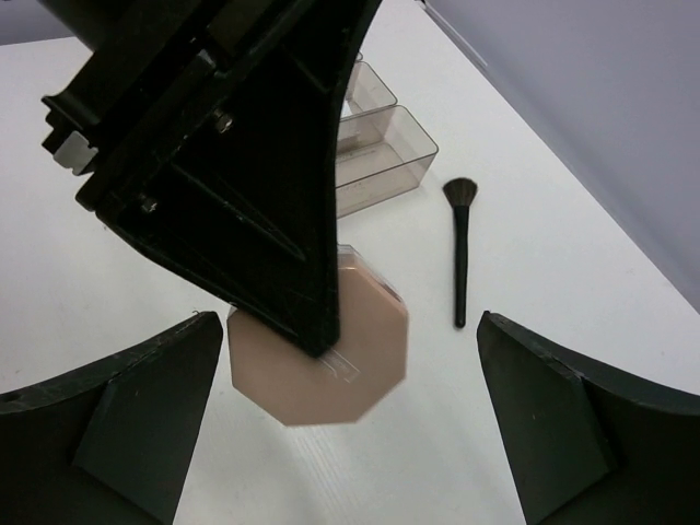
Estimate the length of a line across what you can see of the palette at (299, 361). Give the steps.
True size ≈ 6.8 cm
Opposite edges: (244, 395), (403, 301)
Size in pixels = √((403 - 244)² + (395 - 301)²) = 185 px
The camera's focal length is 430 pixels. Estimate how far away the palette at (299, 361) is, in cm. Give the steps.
Depth = focal length × true size / size in pixels = 430 × 6.8 / 185 = 15.8 cm
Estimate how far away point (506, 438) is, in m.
0.120
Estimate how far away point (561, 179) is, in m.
0.574
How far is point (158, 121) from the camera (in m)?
0.099
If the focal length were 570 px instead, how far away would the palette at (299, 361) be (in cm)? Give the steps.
Depth = focal length × true size / size in pixels = 570 × 6.8 / 185 = 21.0 cm
